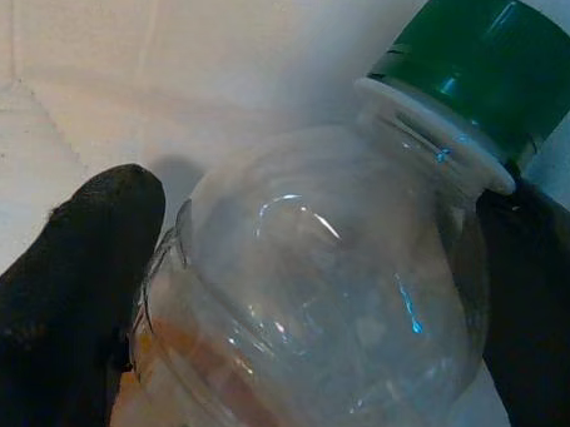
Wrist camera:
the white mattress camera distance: 12 centimetres
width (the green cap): 3 centimetres
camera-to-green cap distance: 8 centimetres
